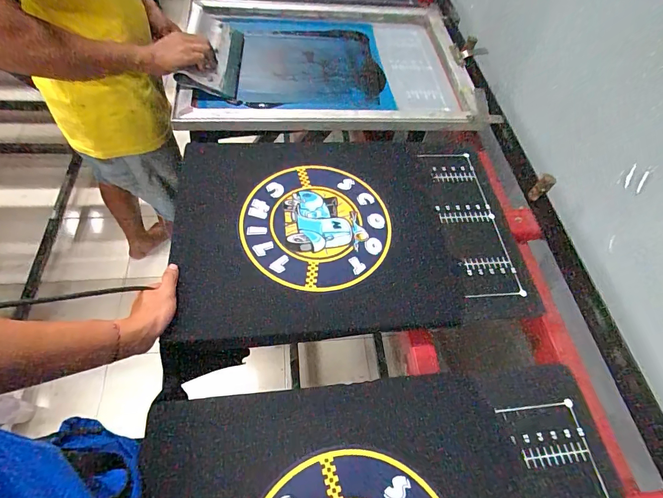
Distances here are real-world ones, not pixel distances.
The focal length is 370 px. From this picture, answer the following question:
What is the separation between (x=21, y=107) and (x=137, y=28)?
5.907 ft

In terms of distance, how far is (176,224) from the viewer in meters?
1.15

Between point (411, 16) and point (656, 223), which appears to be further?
point (411, 16)

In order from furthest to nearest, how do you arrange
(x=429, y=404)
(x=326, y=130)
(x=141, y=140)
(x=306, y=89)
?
1. (x=306, y=89)
2. (x=141, y=140)
3. (x=326, y=130)
4. (x=429, y=404)

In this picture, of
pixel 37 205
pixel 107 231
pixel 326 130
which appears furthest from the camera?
pixel 37 205

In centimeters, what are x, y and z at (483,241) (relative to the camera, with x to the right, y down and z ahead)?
(27.3, -1.3, 67.4)

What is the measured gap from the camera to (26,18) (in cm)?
58.3

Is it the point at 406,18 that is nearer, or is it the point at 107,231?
the point at 406,18

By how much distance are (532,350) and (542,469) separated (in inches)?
7.56

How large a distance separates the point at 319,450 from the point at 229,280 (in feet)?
0.92

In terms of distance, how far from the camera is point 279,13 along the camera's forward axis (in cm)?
100.7

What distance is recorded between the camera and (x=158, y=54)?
2.509ft

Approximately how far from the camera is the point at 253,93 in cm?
83.9

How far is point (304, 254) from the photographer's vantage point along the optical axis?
628mm

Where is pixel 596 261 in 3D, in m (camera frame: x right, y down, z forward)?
(0.514, 0.025, 0.726)

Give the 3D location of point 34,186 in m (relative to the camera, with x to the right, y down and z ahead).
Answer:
(-1.498, -0.313, 1.888)

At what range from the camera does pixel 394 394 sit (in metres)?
0.51

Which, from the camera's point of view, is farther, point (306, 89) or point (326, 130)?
point (306, 89)

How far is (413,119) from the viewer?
2.668 ft

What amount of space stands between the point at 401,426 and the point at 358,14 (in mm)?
1045

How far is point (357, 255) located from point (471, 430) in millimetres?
303

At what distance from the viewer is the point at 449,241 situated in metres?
0.67

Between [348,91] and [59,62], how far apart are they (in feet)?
2.01
